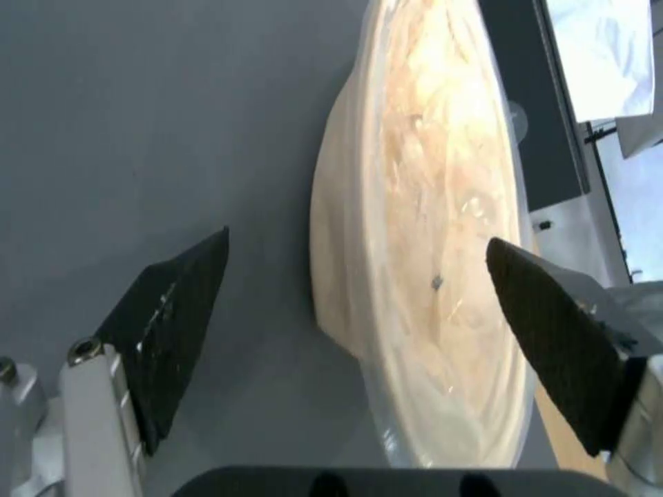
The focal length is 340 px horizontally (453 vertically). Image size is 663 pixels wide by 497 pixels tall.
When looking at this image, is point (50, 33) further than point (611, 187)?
No

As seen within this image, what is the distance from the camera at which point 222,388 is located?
4.90 inches

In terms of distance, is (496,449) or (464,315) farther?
(464,315)

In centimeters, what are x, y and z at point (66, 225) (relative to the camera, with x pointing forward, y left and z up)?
(9.8, 7.7, 0.6)

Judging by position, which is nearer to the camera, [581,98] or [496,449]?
[496,449]

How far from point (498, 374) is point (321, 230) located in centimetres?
9.9

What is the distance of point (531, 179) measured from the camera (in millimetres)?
381

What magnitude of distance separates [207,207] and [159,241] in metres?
0.02

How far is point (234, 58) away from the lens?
0.15 metres

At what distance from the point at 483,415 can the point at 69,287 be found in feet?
0.50

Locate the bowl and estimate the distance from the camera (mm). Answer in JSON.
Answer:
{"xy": [427, 208], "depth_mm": 204}

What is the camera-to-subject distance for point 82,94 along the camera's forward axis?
0.11 metres

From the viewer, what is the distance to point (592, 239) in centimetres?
233.9

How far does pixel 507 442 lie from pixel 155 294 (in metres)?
0.14

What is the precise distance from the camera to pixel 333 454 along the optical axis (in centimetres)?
15.7

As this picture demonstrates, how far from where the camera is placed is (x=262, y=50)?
0.17m

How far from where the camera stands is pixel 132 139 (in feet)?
0.38

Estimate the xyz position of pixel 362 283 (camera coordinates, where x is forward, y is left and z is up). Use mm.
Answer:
(96, -10, -7)
